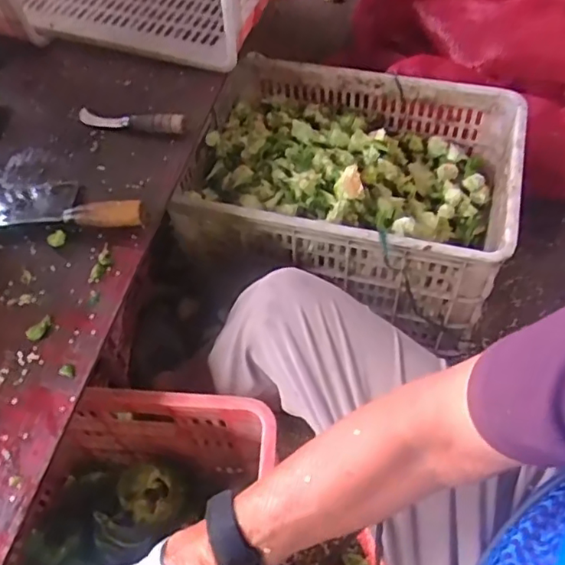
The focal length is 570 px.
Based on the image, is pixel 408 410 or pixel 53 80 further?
pixel 53 80

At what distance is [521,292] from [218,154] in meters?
0.608

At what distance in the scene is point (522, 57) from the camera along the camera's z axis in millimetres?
1174

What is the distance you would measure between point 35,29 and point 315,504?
0.919 meters

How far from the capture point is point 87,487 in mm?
819

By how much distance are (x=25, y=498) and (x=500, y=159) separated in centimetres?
88.6

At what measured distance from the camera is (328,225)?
0.806 m

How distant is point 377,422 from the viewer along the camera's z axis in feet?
1.328

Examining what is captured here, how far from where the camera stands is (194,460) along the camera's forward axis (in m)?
0.800

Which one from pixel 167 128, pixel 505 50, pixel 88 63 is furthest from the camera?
pixel 505 50

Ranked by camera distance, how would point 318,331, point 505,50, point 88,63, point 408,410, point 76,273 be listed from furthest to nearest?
point 505,50 > point 88,63 > point 76,273 > point 318,331 > point 408,410

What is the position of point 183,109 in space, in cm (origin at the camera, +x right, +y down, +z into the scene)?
(-15.4, -26.9, 88.4)

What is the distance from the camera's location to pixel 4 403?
1.983 feet

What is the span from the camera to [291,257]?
0.900 metres

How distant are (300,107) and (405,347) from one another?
22.32 inches

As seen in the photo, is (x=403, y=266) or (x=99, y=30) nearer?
(x=403, y=266)

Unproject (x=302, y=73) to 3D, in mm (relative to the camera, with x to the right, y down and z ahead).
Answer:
(34, -369, 1003)

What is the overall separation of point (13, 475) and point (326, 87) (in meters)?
0.780

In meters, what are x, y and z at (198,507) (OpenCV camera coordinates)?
(-0.110, 0.296, 0.750)

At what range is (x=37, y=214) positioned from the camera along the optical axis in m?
0.766

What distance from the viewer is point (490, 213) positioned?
1.001 meters

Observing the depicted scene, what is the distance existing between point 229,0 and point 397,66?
333mm

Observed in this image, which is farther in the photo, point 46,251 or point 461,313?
point 461,313
